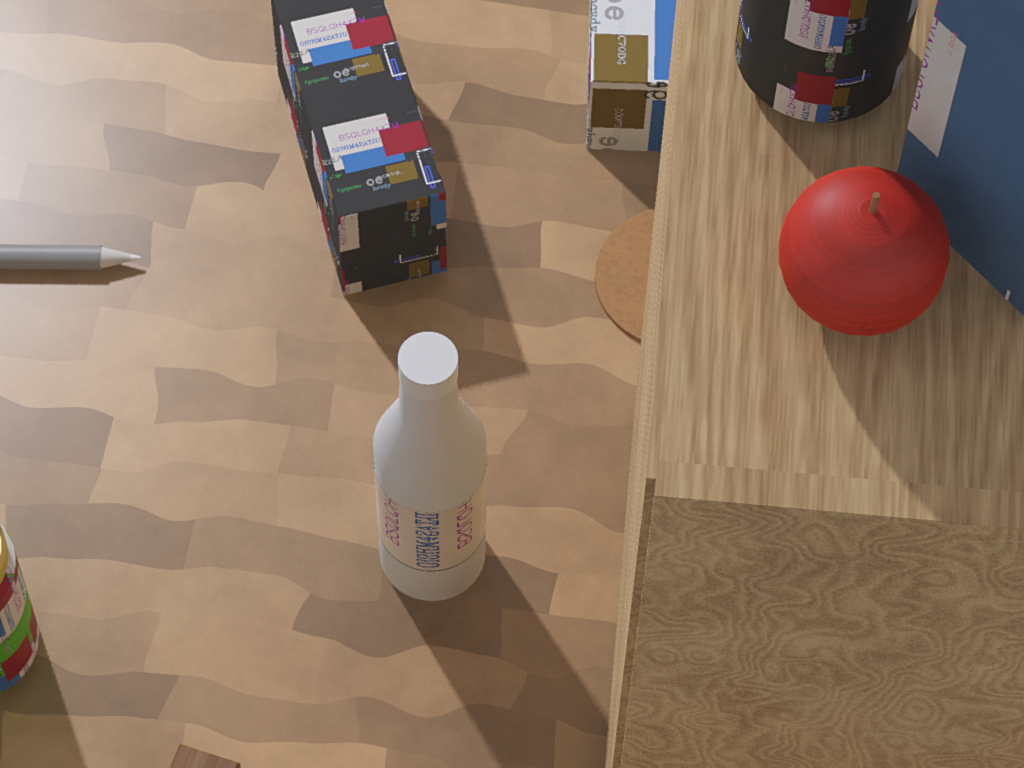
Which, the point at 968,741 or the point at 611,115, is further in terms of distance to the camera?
the point at 611,115

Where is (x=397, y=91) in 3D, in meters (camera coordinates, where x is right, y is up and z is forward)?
(-0.067, 0.170, 1.761)

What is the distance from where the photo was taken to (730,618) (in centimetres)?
115.5

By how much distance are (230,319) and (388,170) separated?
0.139m

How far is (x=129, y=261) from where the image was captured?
5.906ft

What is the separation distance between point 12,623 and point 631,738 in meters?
0.472

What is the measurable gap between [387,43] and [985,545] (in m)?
0.783

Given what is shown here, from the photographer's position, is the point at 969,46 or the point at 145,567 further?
the point at 145,567

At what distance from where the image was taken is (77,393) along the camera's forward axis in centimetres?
176.6

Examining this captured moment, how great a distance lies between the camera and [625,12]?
1808mm

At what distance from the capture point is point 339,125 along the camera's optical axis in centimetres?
175.0

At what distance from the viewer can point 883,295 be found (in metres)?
1.059

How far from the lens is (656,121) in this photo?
5.971ft

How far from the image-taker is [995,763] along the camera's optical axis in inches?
49.56

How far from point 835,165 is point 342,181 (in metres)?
0.637

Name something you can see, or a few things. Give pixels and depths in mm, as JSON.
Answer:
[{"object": "bottle", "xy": [430, 476], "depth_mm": 1576}]

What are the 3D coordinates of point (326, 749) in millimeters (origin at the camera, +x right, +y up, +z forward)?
(-102, -201, 1663)

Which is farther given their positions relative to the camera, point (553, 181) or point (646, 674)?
point (553, 181)
